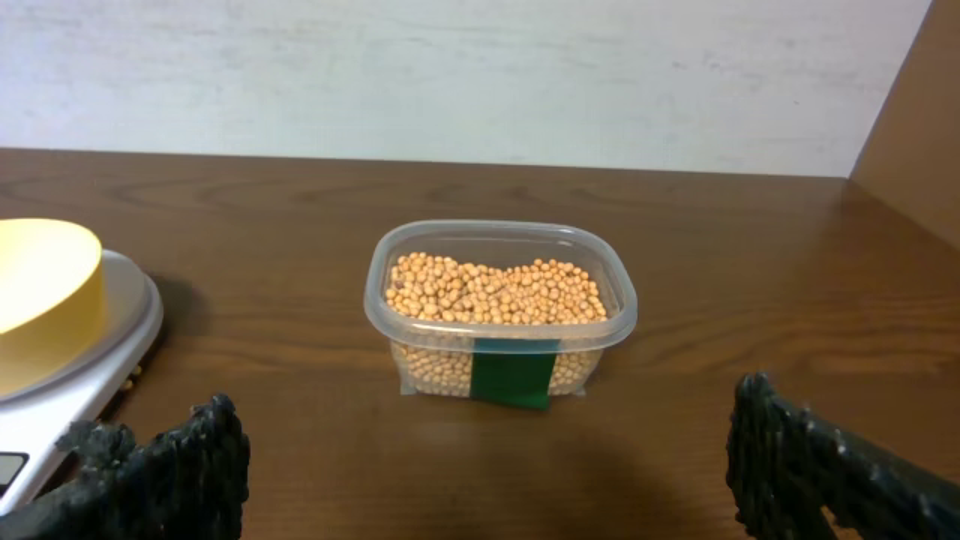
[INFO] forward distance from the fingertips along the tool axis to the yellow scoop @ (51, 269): 19 cm.
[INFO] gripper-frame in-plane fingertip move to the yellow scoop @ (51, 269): 25 cm to the left, then 5 cm down.
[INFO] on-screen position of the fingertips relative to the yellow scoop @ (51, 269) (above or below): Below.
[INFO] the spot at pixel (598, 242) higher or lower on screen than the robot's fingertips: Higher.
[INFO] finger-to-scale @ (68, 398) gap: 28 cm.
